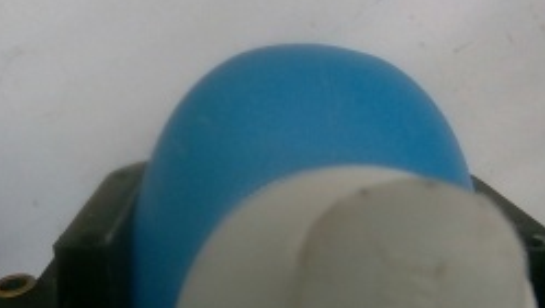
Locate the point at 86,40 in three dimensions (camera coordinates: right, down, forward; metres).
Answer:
(-0.138, -0.084, 0.348)

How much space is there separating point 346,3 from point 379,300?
346mm

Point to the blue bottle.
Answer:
[303, 188]

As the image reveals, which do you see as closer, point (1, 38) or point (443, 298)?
point (443, 298)

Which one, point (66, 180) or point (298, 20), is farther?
point (298, 20)

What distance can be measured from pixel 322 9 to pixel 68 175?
228 mm

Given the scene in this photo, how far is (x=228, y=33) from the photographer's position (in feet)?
1.181

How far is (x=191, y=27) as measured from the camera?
35.7 cm

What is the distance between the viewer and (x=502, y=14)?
0.385 meters

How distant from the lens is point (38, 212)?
13.36 inches

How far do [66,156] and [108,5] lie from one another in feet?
0.381

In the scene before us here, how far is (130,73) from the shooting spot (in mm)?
350

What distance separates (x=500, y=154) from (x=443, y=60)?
0.085m

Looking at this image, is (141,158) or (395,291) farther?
(141,158)

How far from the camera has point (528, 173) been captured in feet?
1.253

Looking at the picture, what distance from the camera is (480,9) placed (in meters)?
0.383

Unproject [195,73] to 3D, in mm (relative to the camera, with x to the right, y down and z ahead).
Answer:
(-58, -60, 356)

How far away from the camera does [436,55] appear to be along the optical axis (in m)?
0.378
